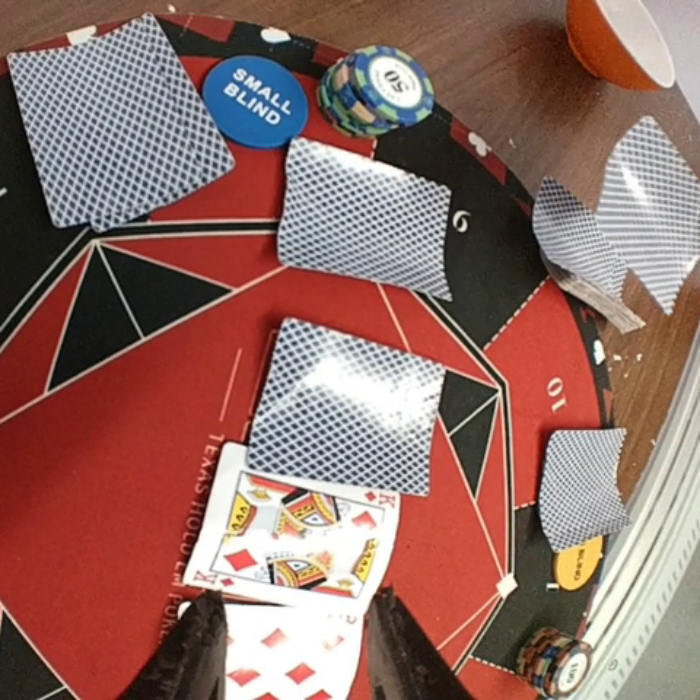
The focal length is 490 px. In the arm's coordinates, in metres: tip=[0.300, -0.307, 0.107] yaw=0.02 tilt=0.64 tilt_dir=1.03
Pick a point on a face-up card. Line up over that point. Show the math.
Face-up card: pixel (283, 540)
Spot straight below the gripper: (215, 526)
Error right in the picture: about 0.027 m
Error up in the picture: about -0.008 m
Picture right, in the arm's axes = (cos(yaw), sin(yaw)) = (cos(0.02), sin(0.02)) = (1.000, 0.020)
Picture up, in the arm's axes = (-sin(yaw), cos(yaw)) = (-0.020, 1.000)
Move = error right * picture right + error up * picture up = 0.027 * (1.000, 0.020) + (-0.008) * (-0.020, 1.000) = (0.027, -0.007) m
New position = tip + move = (0.300, -0.307) + (0.027, -0.007) = (0.327, -0.314) m
Distance to move = sqrt(0.027^2 + (-0.007)^2) = 0.028 m
Lined up already (within 0.02 m)? 0.028 >= 0.02, so no
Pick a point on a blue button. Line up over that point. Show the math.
Blue button: pixel (254, 98)
Spot straight below the gripper: (215, 526)
Error right in the picture: about 0.014 m
Error up in the picture: about 0.177 m
Picture right, in the arm's axes = (cos(yaw), sin(yaw)) = (cos(0.02), sin(0.02)) = (1.000, 0.020)
Picture up, in the arm's axes = (-sin(yaw), cos(yaw)) = (-0.020, 1.000)
Move = error right * picture right + error up * picture up = 0.014 * (1.000, 0.020) + 0.177 * (-0.020, 1.000) = (0.010, 0.177) m
New position = tip + move = (0.300, -0.307) + (0.010, 0.177) = (0.310, -0.130) m
Distance to move = sqrt(0.010^2 + 0.177^2) = 0.177 m
Lined up already (within 0.02 m)? 0.177 >= 0.02, so no
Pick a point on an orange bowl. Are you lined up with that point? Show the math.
Orange bowl: pixel (614, 35)
Spot straight below the gripper: (215, 526)
Error right in the picture: about 0.256 m
Error up in the picture: about 0.295 m
Picture right, in the arm's axes = (cos(yaw), sin(yaw)) = (cos(0.02), sin(0.02)) = (1.000, 0.020)
Picture up, in the arm's axes = (-sin(yaw), cos(yaw)) = (-0.020, 1.000)
Move = error right * picture right + error up * picture up = 0.256 * (1.000, 0.020) + 0.295 * (-0.020, 1.000) = (0.250, 0.300) m
New position = tip + move = (0.300, -0.307) + (0.250, 0.300) = (0.550, -0.007) m
Distance to move = sqrt(0.250^2 + 0.300^2) = 0.391 m
Lined up (within 0.02 m)? 0.391 >= 0.02, so no
